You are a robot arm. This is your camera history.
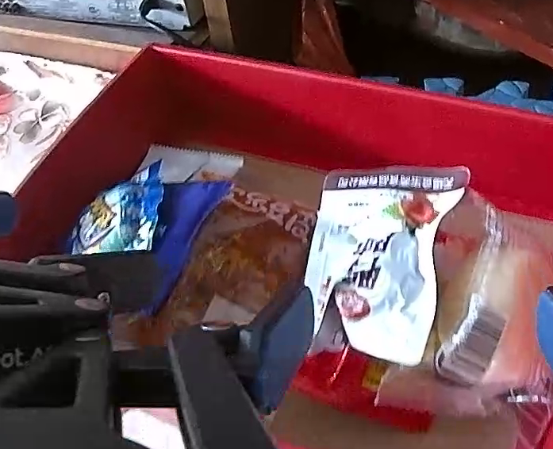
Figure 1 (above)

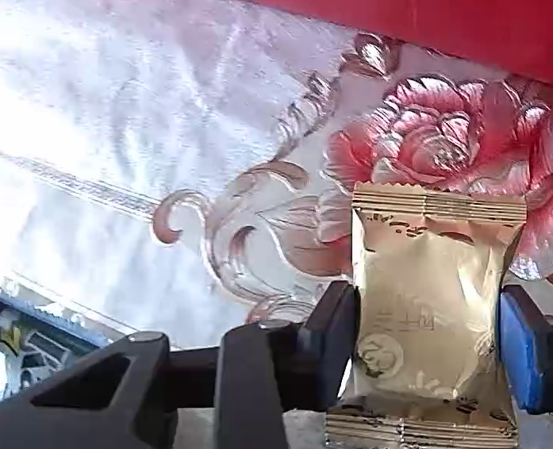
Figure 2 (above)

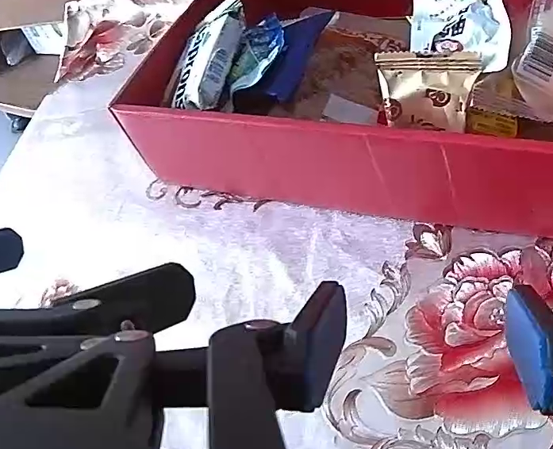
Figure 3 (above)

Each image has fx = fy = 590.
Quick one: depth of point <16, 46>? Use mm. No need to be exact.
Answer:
Estimated at 909mm.
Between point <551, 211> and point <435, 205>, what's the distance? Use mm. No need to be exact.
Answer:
Approximately 58mm.
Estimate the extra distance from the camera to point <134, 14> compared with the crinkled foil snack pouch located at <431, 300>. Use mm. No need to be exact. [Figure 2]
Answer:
That's about 129mm.
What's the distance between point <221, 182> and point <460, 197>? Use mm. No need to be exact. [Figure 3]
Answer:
I'd say 148mm.
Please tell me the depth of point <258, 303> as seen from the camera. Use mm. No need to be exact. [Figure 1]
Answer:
The depth is 293mm.
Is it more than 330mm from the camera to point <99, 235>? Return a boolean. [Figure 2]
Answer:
False
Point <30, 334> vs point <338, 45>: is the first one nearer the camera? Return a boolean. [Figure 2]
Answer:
True
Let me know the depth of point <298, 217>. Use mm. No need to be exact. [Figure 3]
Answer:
The depth is 335mm.
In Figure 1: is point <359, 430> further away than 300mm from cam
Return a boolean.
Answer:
False
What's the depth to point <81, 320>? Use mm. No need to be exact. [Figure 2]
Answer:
The depth is 214mm.
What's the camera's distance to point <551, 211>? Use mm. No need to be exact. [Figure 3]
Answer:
Around 248mm.
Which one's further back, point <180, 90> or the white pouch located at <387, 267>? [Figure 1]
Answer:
Point <180, 90> is farther.
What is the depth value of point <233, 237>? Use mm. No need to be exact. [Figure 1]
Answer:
The camera is 299mm from point <233, 237>.
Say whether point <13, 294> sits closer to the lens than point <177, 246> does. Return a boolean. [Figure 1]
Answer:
True
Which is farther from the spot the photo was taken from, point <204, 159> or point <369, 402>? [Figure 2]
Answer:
It's point <204, 159>.
